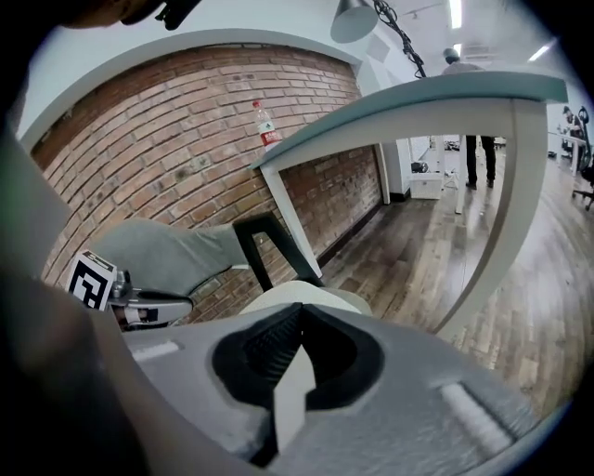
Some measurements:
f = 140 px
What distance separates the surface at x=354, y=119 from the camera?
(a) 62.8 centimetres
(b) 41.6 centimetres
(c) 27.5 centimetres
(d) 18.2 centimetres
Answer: (d)
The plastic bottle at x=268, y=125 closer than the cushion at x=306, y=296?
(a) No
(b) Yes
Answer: (a)
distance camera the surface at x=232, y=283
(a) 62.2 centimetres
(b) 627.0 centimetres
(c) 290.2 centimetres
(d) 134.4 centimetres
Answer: (a)
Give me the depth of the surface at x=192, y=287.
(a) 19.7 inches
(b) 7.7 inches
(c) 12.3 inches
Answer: (c)
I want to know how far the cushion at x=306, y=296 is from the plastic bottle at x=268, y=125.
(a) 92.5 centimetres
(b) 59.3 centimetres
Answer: (b)
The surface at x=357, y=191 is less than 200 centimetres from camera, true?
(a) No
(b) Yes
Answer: (b)
